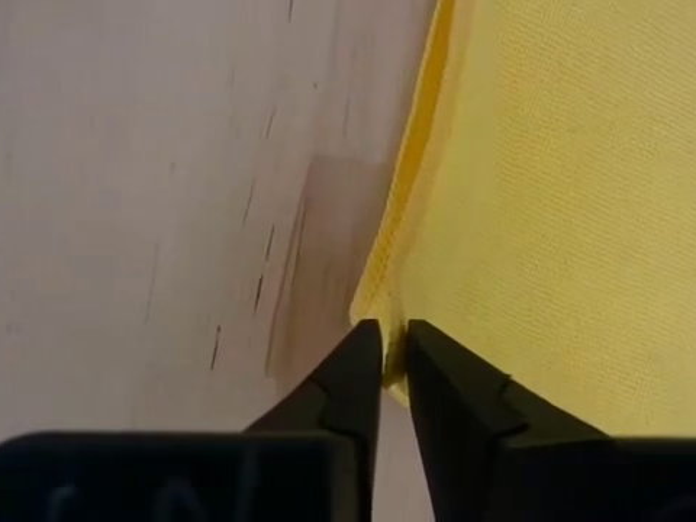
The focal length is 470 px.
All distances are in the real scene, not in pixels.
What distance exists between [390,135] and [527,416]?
0.089 metres

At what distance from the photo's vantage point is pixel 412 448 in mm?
133

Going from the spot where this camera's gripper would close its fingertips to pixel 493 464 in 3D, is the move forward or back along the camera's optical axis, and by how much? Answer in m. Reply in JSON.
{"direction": "back", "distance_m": 0.052}

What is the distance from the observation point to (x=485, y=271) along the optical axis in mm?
132

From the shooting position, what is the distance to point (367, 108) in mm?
129

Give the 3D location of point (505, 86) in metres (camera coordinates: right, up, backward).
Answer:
(0.044, 0.049, -0.130)

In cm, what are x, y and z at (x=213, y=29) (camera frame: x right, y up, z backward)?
(-3.5, 6.0, -12.3)

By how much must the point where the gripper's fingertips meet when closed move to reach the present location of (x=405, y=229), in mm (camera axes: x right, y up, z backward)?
(4, 29, -21)

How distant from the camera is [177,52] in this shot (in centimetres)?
12.2

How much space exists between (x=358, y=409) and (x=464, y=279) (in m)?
0.076

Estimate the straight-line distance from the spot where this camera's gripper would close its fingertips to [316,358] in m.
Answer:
0.030

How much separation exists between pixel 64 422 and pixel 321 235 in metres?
0.083

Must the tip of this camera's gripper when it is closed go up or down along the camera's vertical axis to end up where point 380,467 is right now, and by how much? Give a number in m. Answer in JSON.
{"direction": "down", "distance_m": 0.038}

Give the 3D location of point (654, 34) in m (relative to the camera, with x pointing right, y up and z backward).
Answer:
(0.089, 0.066, -0.133)

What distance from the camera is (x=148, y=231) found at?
0.123m

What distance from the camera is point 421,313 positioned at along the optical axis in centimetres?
13.1

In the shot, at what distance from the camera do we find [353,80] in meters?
0.129

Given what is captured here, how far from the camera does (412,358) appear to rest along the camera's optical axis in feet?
0.310

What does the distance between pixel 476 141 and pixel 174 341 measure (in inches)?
3.88

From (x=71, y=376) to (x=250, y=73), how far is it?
0.092m

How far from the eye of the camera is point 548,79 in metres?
0.131

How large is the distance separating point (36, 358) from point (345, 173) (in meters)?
0.093
